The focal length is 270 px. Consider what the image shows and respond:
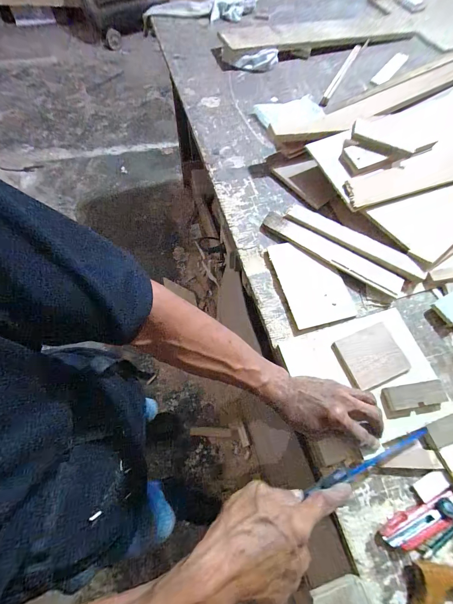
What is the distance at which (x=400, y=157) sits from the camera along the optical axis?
531 mm

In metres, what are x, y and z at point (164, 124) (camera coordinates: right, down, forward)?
(-0.452, -1.301, 2.005)

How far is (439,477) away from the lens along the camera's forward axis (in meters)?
0.372

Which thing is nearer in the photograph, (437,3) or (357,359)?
(357,359)

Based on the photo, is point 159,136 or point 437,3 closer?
point 437,3

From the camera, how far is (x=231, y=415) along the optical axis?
1.172 m

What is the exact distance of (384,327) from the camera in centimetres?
43.6

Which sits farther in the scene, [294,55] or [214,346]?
[294,55]

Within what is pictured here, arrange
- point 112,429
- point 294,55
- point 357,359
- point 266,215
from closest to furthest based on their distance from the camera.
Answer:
point 112,429, point 357,359, point 266,215, point 294,55

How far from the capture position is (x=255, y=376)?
13.28 inches

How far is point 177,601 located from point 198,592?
1.6 centimetres

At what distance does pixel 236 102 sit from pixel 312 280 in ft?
1.765

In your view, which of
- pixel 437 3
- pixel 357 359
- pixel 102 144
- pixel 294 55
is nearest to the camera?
pixel 357 359

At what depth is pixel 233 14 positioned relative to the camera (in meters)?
0.846

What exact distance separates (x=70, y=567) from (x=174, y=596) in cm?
20.4

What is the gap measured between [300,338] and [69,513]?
369 mm

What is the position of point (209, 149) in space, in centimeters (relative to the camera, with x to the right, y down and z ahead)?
(-3.7, -34.2, 61.3)

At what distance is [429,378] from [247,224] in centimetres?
39.2

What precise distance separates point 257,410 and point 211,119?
1046mm

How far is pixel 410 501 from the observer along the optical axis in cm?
36.6

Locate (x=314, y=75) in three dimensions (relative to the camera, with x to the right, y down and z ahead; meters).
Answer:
(0.232, -0.599, 0.724)

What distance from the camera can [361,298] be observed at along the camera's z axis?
482mm

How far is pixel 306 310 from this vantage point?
1.515 ft
